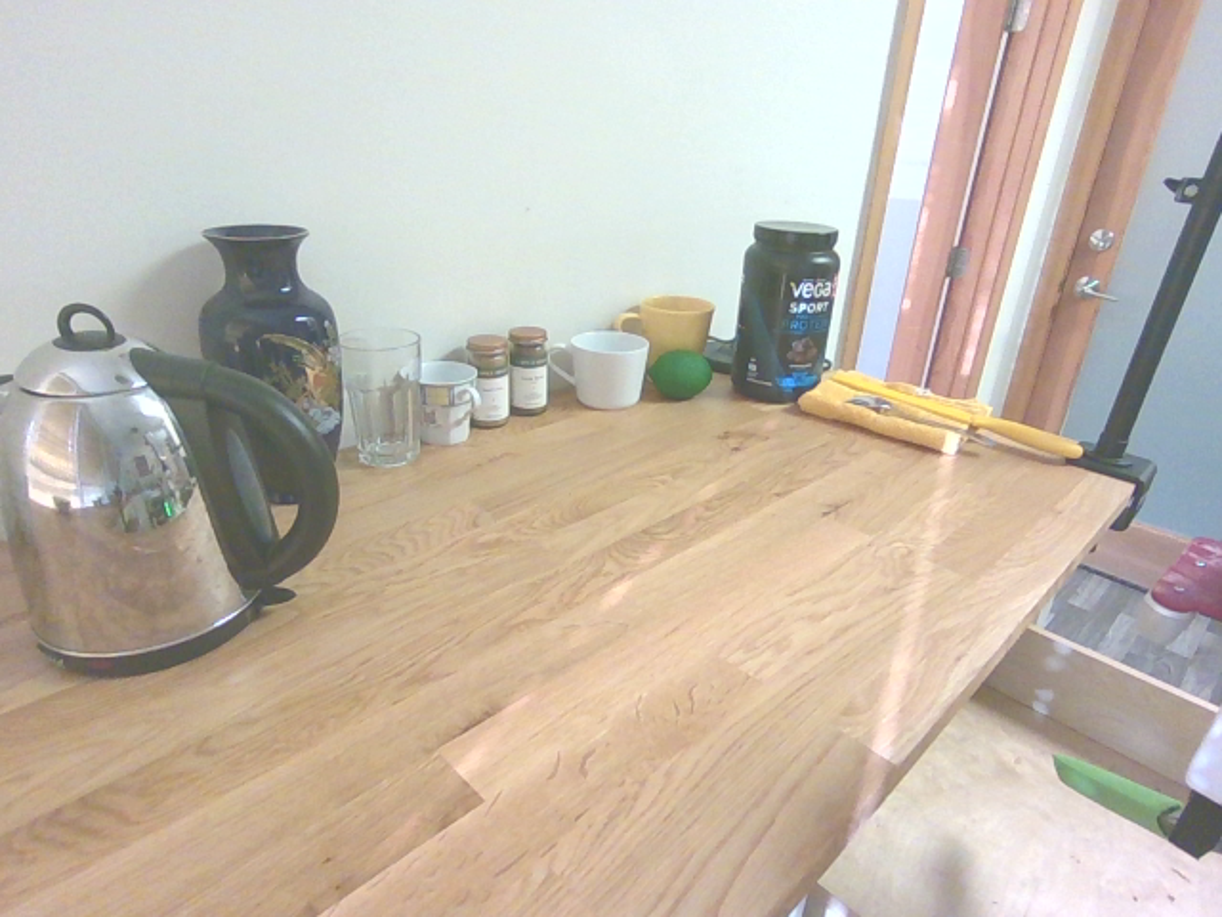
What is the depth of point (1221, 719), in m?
0.366
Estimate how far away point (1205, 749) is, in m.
0.371
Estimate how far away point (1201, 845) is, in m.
0.458
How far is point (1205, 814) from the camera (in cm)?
44.8
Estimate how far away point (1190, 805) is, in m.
0.453
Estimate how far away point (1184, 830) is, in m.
0.463
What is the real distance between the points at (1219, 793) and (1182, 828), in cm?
12.6
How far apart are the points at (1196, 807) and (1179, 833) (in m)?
0.029
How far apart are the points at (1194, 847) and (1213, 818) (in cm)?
3.1
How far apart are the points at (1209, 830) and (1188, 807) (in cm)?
1.6
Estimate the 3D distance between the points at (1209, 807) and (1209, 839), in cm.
2.6
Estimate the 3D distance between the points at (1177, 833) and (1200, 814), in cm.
2.6
